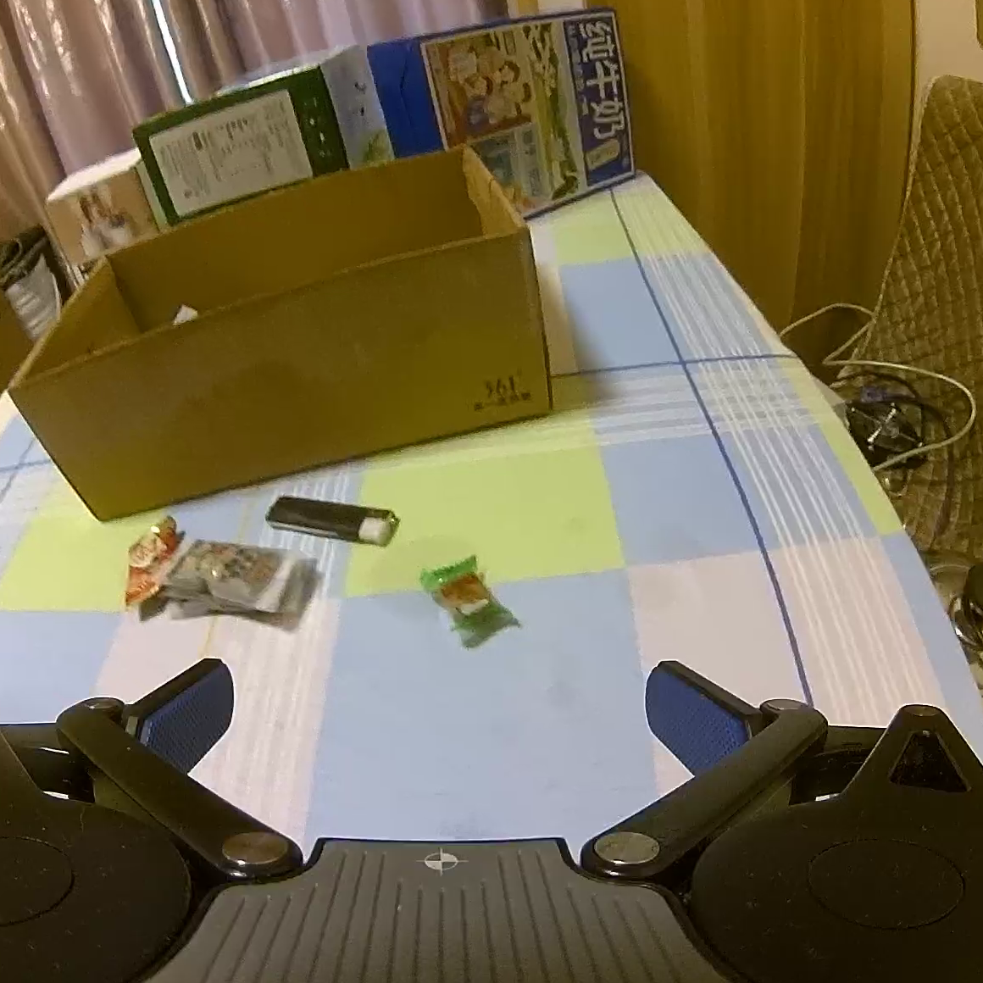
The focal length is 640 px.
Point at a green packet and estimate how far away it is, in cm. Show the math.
Position in the image: (458, 586)
Edges: (445, 566), (490, 635)
Size in pixels = sqrt((490 - 445)^2 + (635 - 566)^2) = 82 px
Physical size ≈ 4.1 cm
Distance from the camera = focal length * physical size / size in pixels = 640 * 4.1 / 82 = 32.0 cm
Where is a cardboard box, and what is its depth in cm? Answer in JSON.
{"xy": [368, 311], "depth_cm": 33.7}
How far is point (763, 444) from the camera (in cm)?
35.4
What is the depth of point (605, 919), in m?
0.05
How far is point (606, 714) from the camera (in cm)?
26.1
